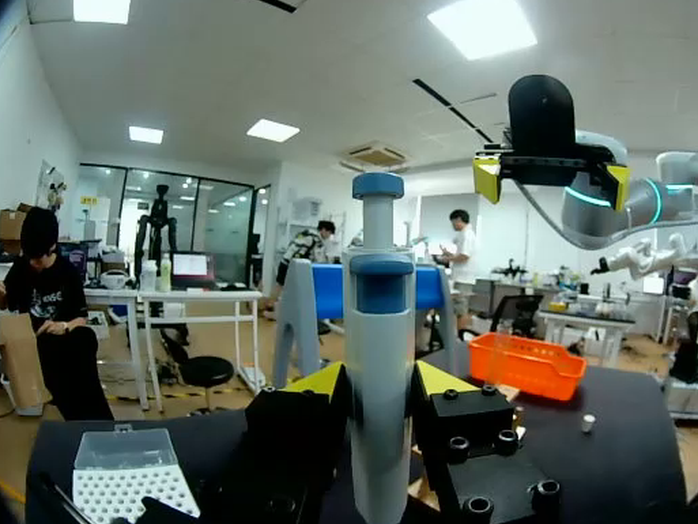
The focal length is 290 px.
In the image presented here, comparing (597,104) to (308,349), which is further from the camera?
(597,104)

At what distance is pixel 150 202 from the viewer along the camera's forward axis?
177.59 inches

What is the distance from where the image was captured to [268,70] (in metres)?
2.172

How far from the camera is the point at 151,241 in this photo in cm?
244.4

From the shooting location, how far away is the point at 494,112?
8.006 feet

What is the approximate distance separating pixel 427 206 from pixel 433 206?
0.147m

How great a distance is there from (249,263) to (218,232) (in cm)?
93.2

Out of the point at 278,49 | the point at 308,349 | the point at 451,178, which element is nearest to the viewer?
the point at 308,349

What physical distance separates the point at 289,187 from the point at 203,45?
128.38 inches

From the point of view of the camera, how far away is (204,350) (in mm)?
2521

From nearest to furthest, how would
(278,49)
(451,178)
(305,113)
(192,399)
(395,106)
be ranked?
(192,399) < (278,49) < (395,106) < (305,113) < (451,178)

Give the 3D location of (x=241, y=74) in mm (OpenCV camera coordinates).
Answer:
(-1086, -1786, 2219)

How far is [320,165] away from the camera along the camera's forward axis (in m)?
5.111

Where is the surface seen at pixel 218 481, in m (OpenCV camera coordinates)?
(-0.168, 0.267, 0.251)

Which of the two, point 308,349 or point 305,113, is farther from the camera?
point 305,113

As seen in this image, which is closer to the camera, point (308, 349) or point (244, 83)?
point (308, 349)

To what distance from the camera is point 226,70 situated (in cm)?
211.9

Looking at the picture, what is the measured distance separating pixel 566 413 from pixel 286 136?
13.614ft

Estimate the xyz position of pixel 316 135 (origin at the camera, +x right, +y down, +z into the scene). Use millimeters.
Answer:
(-479, -1739, 3713)

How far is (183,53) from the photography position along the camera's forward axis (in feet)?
5.717

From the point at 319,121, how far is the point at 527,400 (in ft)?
11.628

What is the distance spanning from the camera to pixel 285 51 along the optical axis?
1.898 meters

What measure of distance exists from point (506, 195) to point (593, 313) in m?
4.098
